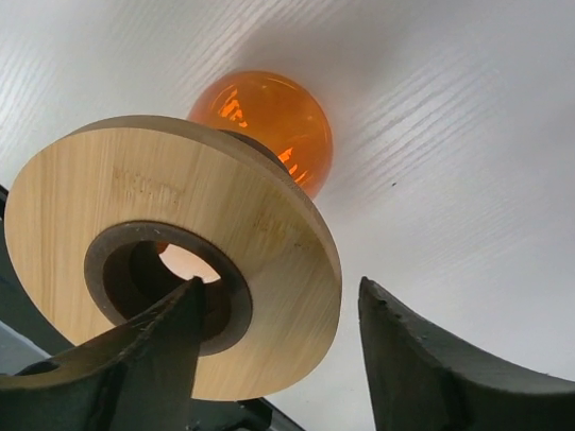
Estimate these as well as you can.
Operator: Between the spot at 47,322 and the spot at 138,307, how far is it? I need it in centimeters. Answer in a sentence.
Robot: The straight-line distance between the spot at 138,307 and the spot at 47,322 is 29.3 cm.
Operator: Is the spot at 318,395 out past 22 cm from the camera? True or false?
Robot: true
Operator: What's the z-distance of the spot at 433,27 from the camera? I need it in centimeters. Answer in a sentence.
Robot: The picture puts the spot at 433,27 at a depth of 21.1 cm.
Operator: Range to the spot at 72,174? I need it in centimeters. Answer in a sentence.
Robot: Looking through the camera, the spot at 72,174 is about 12.6 cm away.
